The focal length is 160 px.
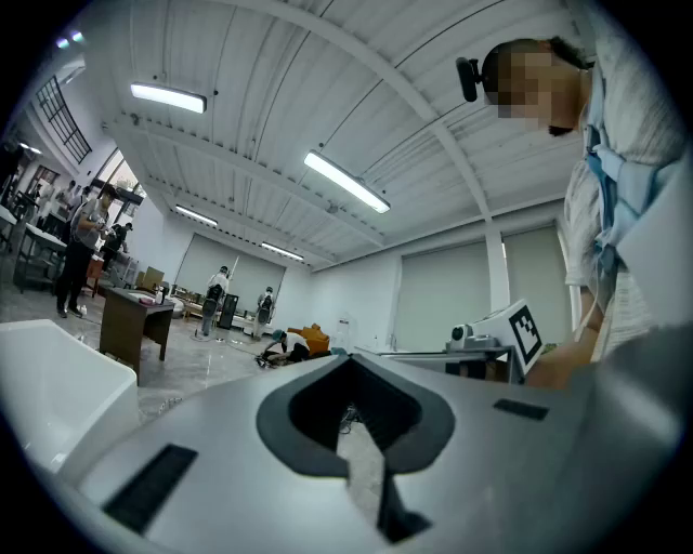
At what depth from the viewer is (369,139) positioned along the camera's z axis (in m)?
1.414

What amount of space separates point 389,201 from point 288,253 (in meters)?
3.007

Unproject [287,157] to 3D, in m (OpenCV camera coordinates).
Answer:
(-0.765, -1.543, 1.797)

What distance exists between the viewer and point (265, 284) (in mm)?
5056

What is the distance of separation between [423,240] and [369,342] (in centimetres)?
211.1

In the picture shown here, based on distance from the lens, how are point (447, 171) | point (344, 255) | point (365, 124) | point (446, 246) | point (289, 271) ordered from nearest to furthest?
1. point (365, 124)
2. point (447, 171)
3. point (446, 246)
4. point (344, 255)
5. point (289, 271)

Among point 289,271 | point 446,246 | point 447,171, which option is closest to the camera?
point 447,171

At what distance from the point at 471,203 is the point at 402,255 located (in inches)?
60.85

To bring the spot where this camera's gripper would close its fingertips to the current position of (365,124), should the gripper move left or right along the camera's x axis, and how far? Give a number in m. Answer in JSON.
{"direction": "right", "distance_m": 0.184}

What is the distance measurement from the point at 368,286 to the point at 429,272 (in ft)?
4.411

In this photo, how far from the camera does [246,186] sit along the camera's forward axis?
242.0 cm

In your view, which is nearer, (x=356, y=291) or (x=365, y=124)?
(x=365, y=124)

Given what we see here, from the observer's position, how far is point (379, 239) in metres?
3.141

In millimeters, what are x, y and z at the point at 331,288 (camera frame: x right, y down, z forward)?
(-409, 385, 4669)

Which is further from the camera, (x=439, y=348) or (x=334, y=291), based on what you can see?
(x=334, y=291)

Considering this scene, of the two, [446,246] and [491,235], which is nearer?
[491,235]

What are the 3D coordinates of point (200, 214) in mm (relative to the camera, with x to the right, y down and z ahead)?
(-3396, -1415, 2944)

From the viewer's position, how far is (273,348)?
145.79 inches

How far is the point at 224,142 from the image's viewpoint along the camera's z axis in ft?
5.011

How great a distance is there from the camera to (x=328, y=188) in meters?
2.259

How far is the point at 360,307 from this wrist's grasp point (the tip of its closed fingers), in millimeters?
3443

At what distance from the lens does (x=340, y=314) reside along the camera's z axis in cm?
394.9

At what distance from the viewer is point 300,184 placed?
2.248 metres

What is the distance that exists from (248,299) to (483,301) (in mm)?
5717

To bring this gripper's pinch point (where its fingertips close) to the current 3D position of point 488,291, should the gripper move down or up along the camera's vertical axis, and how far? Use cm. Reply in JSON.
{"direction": "down", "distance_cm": 16.5}

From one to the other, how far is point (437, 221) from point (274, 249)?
3.798 m

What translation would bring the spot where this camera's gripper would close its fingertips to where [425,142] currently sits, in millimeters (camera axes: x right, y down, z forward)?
(798, -1414, 1188)
